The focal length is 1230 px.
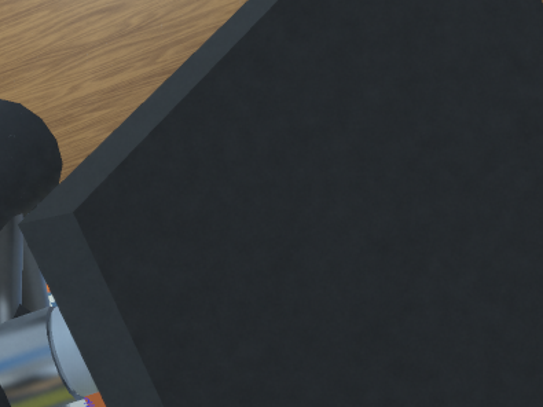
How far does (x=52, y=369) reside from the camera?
783mm

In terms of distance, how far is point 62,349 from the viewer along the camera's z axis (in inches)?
30.82

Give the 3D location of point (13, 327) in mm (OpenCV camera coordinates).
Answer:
(-169, 81, 798)

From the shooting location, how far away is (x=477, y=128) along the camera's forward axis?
69.8 centimetres

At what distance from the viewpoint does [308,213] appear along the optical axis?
482 millimetres

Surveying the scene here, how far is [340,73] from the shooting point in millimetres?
536

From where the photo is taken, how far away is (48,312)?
31.69 inches

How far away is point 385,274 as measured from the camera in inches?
21.24

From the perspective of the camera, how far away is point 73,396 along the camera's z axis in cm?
79.8

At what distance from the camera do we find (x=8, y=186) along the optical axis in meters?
0.828

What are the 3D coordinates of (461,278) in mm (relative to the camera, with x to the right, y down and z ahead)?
(94, 37, 626)

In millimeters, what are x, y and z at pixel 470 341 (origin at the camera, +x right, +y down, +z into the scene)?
(98, 68, 620)
